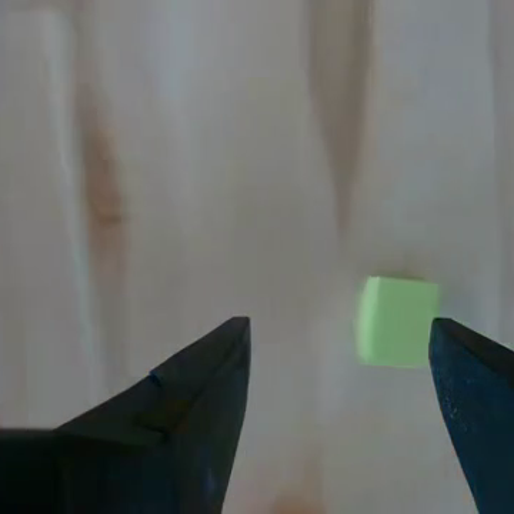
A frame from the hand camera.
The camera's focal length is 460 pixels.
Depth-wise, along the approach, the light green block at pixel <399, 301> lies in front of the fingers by 8.1 cm.
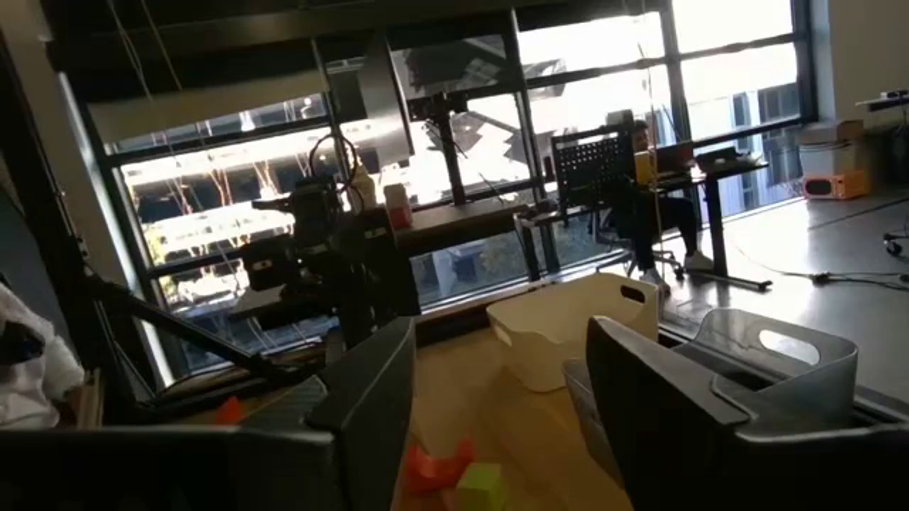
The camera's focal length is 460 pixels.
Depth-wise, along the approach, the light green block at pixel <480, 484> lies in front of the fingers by 18.1 cm.
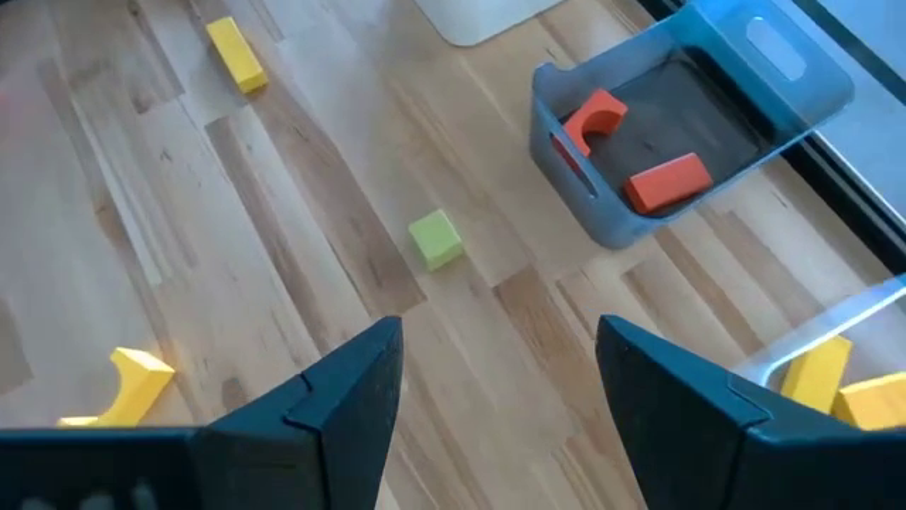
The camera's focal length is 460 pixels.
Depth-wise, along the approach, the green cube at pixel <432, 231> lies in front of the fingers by 22.5 cm.
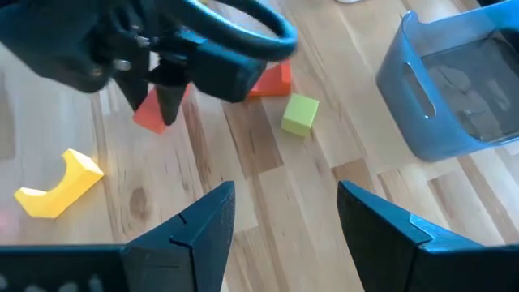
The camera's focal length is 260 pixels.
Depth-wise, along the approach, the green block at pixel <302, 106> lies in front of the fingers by 17.1 cm.
